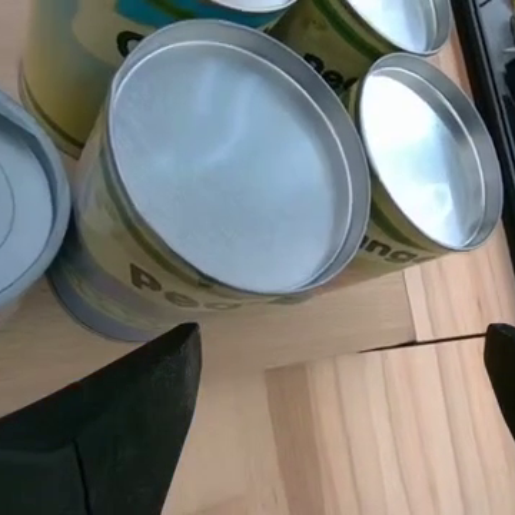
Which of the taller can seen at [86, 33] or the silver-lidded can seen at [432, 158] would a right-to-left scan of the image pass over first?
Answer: The silver-lidded can
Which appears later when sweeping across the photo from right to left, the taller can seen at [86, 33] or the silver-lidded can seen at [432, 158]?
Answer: The taller can
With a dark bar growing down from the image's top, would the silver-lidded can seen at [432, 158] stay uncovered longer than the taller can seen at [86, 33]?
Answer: Yes
